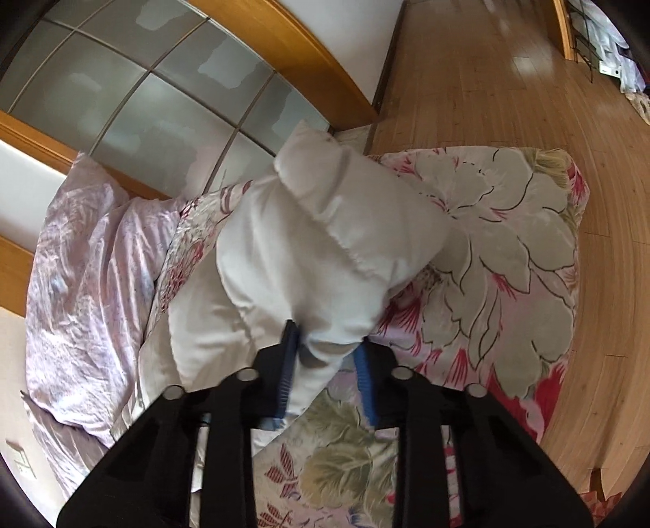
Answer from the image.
* **the floral bedspread located at column 508, row 244 camera range:** 89mm
* **depth of the surface at column 423, row 345:** 100mm
* **estimated depth of the surface at column 480, row 178:** 104mm
* **depth to the surface at column 356, row 124:** 1180mm
* **depth offset the surface at column 484, row 137 relative to the surface at column 390, row 191:** 627mm
* **measured depth of the surface at column 339, row 232:** 100mm
* **depth reading for the surface at column 346, row 399:** 113mm
